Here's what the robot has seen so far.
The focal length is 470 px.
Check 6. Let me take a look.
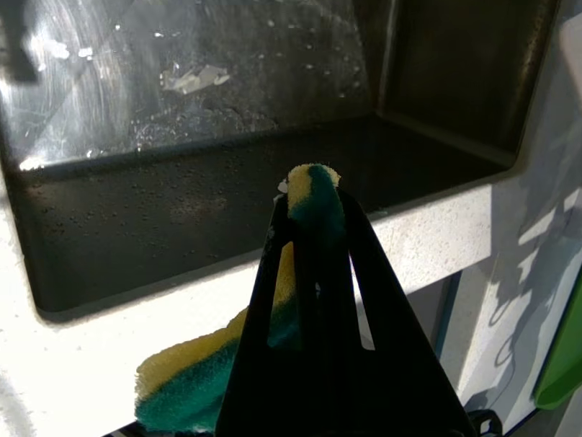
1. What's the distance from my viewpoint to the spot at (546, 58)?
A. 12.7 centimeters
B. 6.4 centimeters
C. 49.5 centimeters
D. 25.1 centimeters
C.
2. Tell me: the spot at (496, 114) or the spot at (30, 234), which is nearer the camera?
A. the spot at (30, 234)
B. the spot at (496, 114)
A.
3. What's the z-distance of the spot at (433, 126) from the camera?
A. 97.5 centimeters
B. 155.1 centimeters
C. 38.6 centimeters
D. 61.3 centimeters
D.
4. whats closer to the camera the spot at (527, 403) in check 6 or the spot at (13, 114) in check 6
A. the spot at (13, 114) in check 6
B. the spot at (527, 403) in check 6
A.
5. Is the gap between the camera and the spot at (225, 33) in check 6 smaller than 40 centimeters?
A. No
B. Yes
A.
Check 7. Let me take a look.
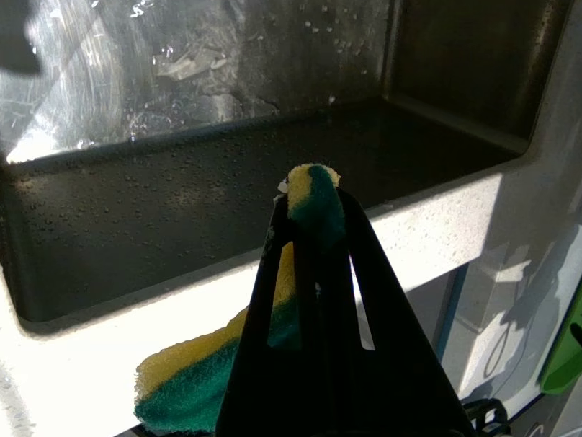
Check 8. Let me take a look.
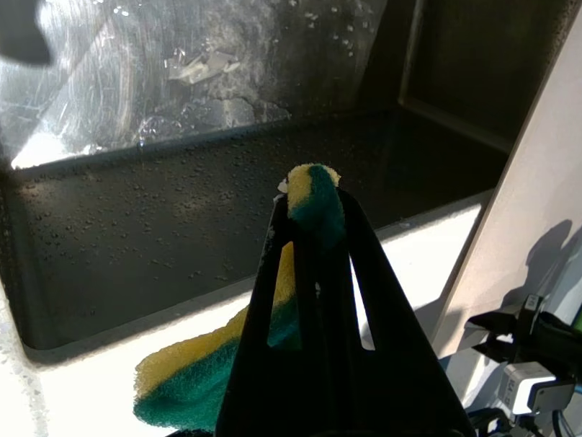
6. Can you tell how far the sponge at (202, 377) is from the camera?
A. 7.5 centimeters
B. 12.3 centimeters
B.
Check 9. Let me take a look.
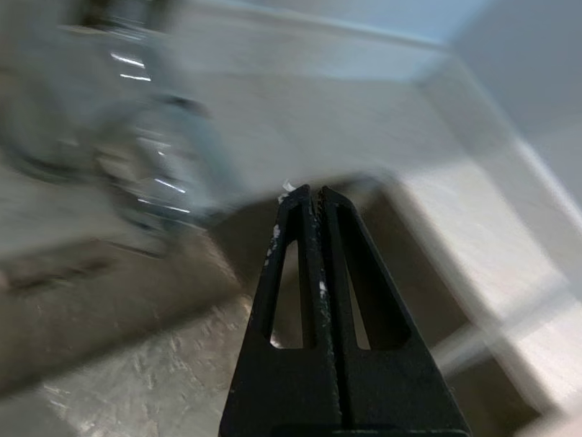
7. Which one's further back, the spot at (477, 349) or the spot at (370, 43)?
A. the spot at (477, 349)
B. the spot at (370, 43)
B.
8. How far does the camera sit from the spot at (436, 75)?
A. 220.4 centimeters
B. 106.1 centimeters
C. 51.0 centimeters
C.
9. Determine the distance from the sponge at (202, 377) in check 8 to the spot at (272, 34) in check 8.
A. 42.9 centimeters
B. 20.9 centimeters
A.
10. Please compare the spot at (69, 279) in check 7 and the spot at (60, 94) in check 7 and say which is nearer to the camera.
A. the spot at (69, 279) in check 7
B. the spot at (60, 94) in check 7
A.
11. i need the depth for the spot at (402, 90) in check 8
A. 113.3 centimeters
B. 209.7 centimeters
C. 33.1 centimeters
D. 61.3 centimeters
D.
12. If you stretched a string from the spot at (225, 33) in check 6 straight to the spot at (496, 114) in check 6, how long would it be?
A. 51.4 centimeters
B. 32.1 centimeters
B.
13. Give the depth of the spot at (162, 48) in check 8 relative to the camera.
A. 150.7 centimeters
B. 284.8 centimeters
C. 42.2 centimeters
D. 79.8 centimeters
C.
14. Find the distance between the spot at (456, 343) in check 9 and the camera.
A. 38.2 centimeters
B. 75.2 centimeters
A.
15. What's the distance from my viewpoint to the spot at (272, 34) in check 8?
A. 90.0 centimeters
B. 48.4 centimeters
B.
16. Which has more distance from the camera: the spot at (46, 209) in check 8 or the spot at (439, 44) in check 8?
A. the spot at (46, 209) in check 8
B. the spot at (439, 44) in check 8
B.
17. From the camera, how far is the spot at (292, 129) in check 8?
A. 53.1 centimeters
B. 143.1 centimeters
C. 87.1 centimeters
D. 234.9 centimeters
A.
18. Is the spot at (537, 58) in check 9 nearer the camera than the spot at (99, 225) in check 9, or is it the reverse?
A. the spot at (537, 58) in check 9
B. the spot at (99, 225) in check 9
B.
